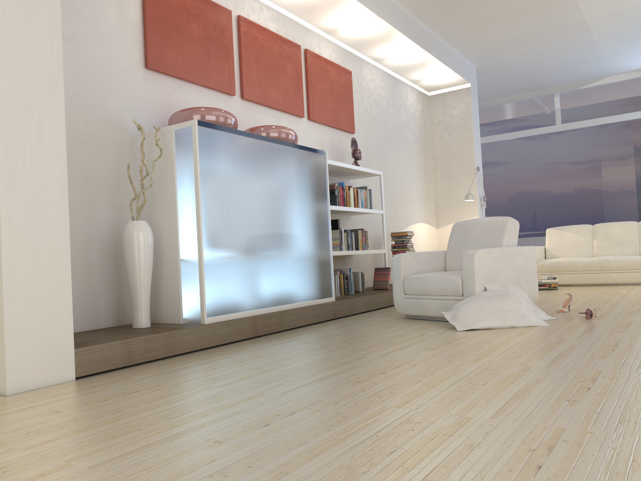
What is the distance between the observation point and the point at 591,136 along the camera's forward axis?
16.0m

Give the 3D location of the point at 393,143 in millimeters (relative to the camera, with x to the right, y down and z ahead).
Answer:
(1051, -1402, 7998)

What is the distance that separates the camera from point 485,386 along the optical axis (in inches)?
90.7

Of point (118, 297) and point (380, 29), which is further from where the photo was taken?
point (380, 29)

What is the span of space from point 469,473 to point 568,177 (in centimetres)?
1608

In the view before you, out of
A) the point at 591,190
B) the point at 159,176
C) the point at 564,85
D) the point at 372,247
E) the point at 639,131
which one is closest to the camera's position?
the point at 159,176

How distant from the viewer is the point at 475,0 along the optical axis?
672 centimetres

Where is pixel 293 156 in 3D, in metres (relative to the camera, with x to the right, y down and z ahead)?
(-0.23, -0.72, 4.73)

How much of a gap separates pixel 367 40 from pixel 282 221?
135 inches

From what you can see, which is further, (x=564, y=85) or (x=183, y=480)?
(x=564, y=85)

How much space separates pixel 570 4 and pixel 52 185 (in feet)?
21.9

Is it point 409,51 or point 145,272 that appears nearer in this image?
point 145,272

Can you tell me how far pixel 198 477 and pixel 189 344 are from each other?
2148mm

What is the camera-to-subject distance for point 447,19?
7.24 meters

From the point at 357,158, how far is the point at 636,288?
374 cm

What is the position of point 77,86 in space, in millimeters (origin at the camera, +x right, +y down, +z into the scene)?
(-1667, -1053, 3804)

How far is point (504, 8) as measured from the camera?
6.99 metres

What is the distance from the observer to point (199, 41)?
4.77m

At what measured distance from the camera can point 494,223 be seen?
4.86m

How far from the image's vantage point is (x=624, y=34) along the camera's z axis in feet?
26.5

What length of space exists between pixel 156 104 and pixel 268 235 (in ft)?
4.46

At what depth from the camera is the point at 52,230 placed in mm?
2843

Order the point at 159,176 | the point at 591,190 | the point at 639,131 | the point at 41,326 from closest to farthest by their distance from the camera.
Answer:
the point at 41,326
the point at 159,176
the point at 639,131
the point at 591,190
